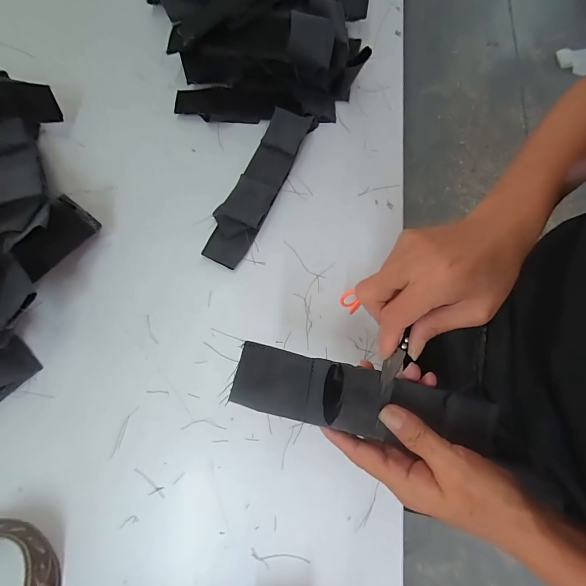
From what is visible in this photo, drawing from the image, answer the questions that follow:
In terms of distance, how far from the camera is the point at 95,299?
0.35 metres

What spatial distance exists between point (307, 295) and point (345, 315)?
4.6 cm

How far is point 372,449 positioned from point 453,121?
1.47m

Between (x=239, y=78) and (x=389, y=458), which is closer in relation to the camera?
(x=389, y=458)

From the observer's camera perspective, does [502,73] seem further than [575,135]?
Yes

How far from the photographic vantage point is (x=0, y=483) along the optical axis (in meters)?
0.31

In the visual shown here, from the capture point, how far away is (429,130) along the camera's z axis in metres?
1.29

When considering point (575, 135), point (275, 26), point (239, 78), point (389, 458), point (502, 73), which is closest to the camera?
point (389, 458)

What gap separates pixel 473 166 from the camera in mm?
1304

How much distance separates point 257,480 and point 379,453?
0.15 metres

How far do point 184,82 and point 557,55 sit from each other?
1775 mm

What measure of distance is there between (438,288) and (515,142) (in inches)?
59.71

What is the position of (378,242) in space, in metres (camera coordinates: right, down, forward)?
(0.098, -0.058, 0.379)

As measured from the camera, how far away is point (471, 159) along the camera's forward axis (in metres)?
1.31

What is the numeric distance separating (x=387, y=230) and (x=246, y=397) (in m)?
0.26

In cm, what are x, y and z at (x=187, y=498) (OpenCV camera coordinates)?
(-9.9, 19.2, 31.1)

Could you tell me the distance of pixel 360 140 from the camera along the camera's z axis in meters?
0.42

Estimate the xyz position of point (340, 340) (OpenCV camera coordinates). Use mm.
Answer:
(50, 50, 352)

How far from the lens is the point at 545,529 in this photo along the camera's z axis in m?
0.19

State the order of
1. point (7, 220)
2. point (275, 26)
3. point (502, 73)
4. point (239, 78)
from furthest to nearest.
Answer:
1. point (502, 73)
2. point (239, 78)
3. point (275, 26)
4. point (7, 220)

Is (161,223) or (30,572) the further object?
(161,223)

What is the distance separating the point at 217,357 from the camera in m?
0.34

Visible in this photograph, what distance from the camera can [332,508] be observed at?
0.31m
